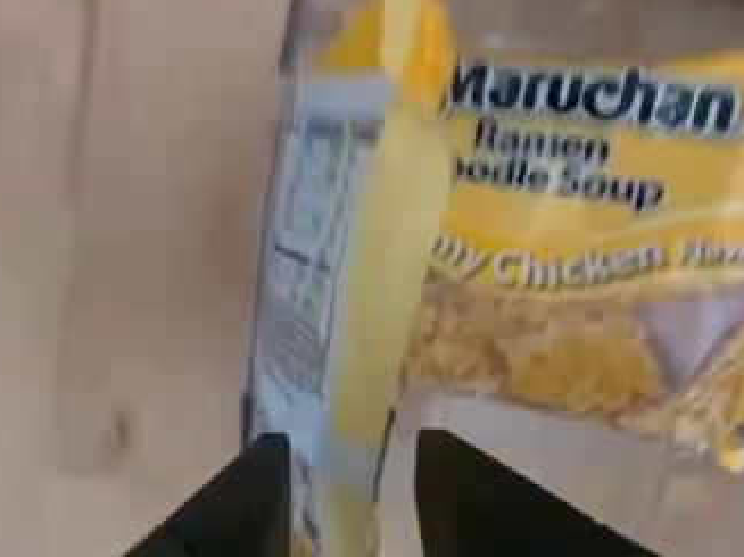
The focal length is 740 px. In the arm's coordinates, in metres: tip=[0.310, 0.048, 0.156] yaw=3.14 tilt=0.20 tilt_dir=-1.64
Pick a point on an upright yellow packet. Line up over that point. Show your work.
Upright yellow packet: at (331, 376)
Where the gripper would land: (345, 442)
Error right in the image ~ -0.002 m
Error up in the image ~ 0.010 m
Image right, in the arm's axes = (cos(yaw), sin(yaw)) = (cos(3.14), sin(3.14)) = (-1.000, 0.002)
Image up, in the arm's axes = (-sin(yaw), cos(yaw)) = (-0.002, -1.000)
Move = error right * image right + error up * image up = -0.002 * (-1.000, 0.002) + 0.010 * (-0.002, -1.000) = (0.002, -0.010) m
Goal = tip + move = (0.310, 0.048) + (0.002, -0.010) = (0.312, 0.038) m
Length of the move = sqrt(0.002**2 + (-0.010)**2) = 0.010 m
Lined up already (within 0.02 m)? 0.010 < 0.02, so yes
